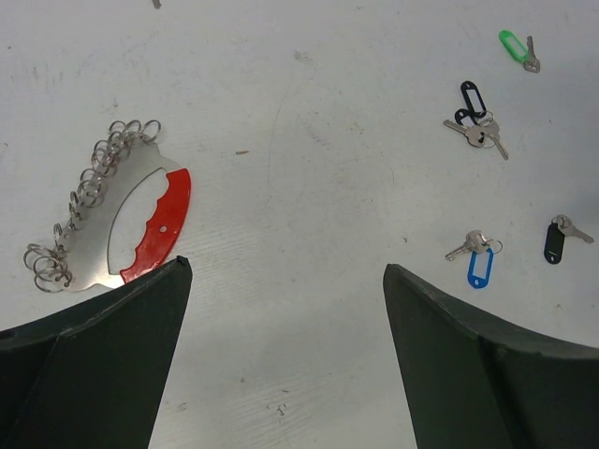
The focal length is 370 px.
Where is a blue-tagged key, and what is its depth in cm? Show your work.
Location: (481, 262)
Opposite edges: (476, 288), (483, 253)
Size in pixels = √((483 − 476)² + (288 − 253)²) = 36 px
Actual size ≈ 3.9 cm
Depth = focal length × actual size ÷ size in pixels = 370 × 3.9 ÷ 36 = 40.1 cm
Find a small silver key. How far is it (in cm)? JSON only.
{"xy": [474, 133], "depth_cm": 41.4}
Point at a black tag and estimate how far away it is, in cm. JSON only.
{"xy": [554, 243], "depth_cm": 40.9}
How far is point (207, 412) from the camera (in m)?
0.304
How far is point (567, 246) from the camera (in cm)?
41.4
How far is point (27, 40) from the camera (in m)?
0.334
